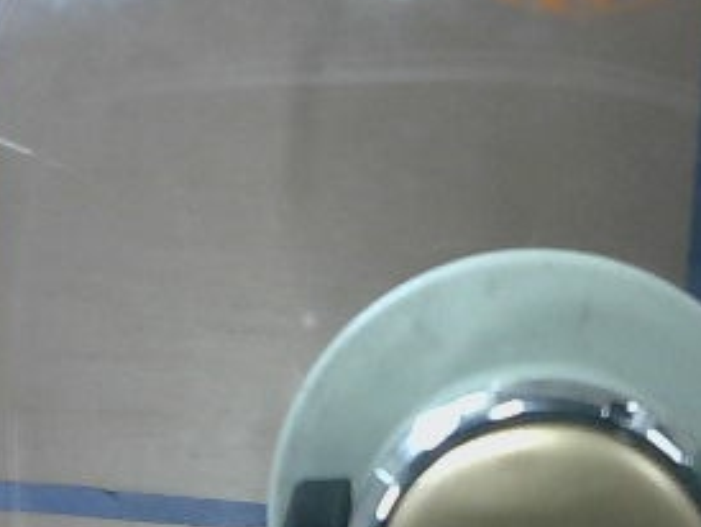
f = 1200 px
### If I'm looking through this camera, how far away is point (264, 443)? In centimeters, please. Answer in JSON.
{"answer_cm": 39.6}

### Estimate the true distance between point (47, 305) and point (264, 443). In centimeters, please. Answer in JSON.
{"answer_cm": 8.4}

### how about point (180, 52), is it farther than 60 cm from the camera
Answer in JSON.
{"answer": false}

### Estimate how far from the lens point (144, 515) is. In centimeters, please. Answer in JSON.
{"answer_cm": 40.3}

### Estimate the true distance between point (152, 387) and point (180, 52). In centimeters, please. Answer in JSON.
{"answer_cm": 11.0}

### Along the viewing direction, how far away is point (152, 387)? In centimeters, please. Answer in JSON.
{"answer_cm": 40.0}

